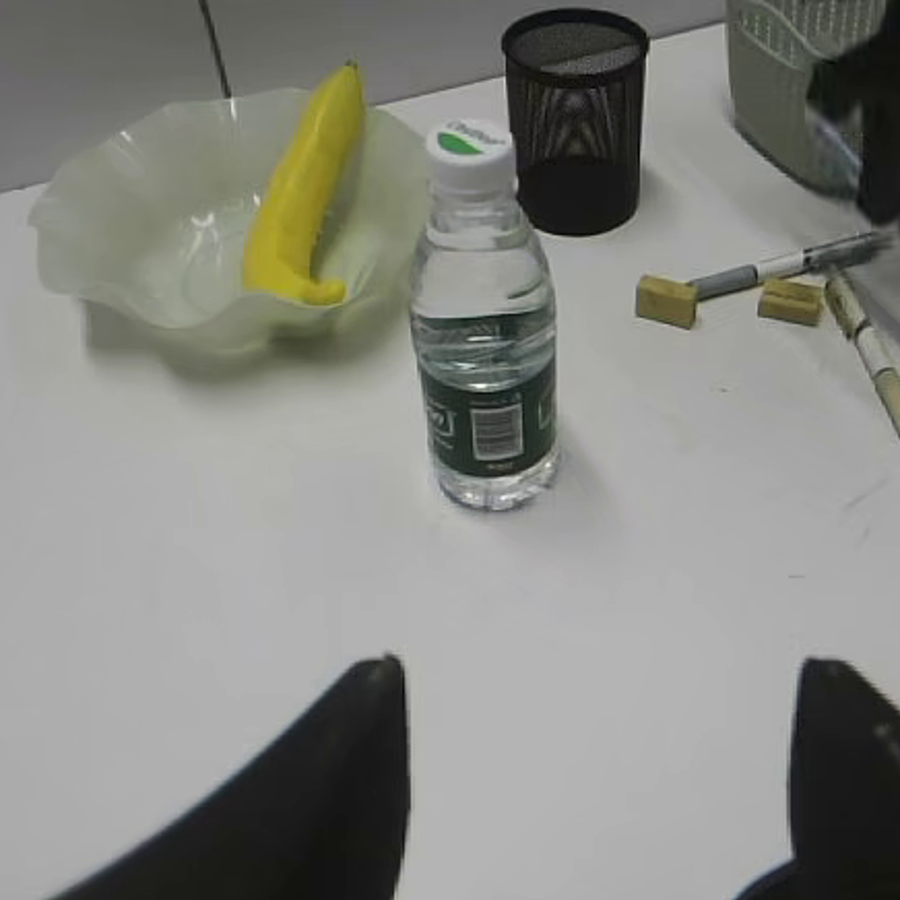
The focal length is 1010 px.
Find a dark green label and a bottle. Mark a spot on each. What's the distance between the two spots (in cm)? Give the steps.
Dark green label: pixel (488, 434), depth: about 41.7 cm
Bottle: pixel (484, 298), depth: about 37.5 cm
Gap in the image plane: about 4.9 cm
Depth gap = 41.7 - 37.5 = 4.2 cm
Total distance = sqrt(gap in the image plane^2 + depth gap^2) = sqrt(4.9^2 + 4.2^2) = 6.5 cm
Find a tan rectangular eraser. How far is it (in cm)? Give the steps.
Location: (667, 300)
Opposite edges: (635, 293), (694, 307)
Apparent size = sqrt((694 - 635)^2 + (307 - 293)^2) = 61 px
Physical size: about 3.2 cm
Depth = focal length * physical size / apparent size = 1010 * 3.2 / 61 = 53.0 cm
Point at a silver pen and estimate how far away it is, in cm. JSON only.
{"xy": [843, 300], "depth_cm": 54.2}
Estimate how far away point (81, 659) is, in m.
0.41
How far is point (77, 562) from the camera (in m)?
0.44
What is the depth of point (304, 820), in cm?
8.3
